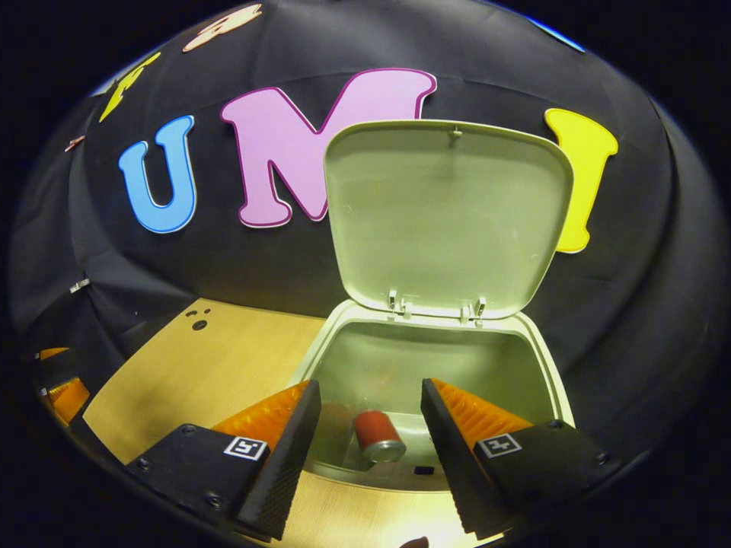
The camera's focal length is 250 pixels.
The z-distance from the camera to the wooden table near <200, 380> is 16.4 inches.
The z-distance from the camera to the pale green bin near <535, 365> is 6.2 inches.
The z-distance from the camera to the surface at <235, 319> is 25.1 inches.
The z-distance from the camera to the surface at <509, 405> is 7.1 inches.
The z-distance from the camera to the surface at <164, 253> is 20.3 inches.
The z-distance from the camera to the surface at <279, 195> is 14.8 inches.
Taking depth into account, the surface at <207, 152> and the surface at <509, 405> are 24.3 inches apart.
